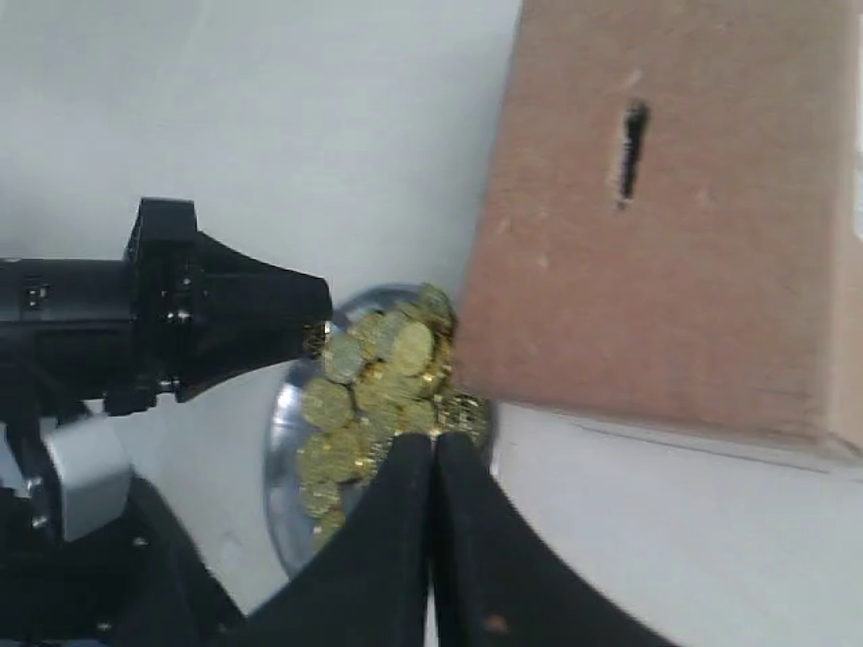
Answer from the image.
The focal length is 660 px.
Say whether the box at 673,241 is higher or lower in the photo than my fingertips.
higher
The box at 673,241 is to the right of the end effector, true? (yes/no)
yes
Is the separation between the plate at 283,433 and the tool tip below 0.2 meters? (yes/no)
no
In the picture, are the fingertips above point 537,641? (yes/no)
yes
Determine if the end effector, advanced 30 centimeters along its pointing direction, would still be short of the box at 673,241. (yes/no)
no
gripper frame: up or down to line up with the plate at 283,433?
down
